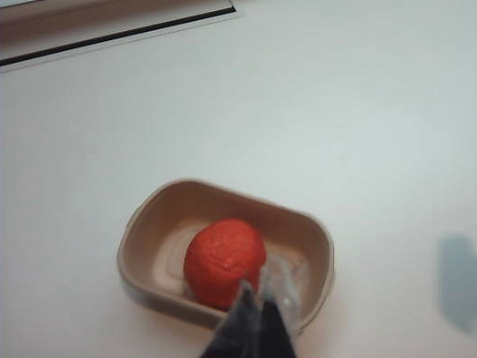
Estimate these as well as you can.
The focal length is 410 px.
### Teleop here, how wide is the orange so I can set the jaws?
a) 7.3 cm
b) 10.4 cm
a

### In this picture, how far from the camera is the lunchbox?
a) 39.5 cm
b) 66.9 cm
a

### The orange — depth?
a) 15.7 cm
b) 33.9 cm
b

